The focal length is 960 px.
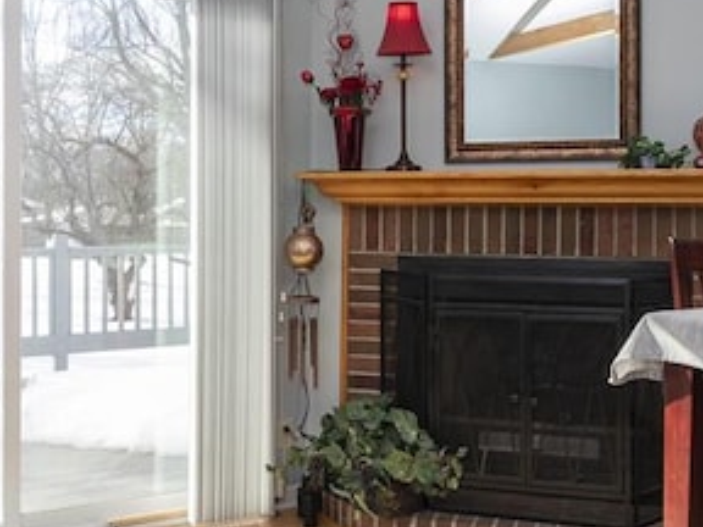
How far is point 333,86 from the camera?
12.2 ft

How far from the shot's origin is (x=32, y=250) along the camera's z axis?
3.31 m

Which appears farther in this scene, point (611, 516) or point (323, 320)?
point (323, 320)

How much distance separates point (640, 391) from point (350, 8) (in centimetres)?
178

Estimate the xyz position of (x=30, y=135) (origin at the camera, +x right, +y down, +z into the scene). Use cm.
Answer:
(-109, -44, 328)

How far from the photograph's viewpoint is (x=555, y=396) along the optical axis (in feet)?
10.8

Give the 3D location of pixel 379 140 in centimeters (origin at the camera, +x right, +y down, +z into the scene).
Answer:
(11, -48, 368)

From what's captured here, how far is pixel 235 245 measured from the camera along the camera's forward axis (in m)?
3.52

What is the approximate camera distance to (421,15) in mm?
3611

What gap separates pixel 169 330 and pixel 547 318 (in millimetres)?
1366

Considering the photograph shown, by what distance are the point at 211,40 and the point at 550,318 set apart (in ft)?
5.05

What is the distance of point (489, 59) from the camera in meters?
3.51

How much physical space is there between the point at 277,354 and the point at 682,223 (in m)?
1.55

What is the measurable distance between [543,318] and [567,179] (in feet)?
1.57

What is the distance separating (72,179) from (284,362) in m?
1.04

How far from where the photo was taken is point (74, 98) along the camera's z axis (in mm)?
3363

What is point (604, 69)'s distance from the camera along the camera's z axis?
338cm

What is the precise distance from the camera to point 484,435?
3372mm

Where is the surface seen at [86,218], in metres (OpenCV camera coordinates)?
(-0.93, -0.16, 3.39)
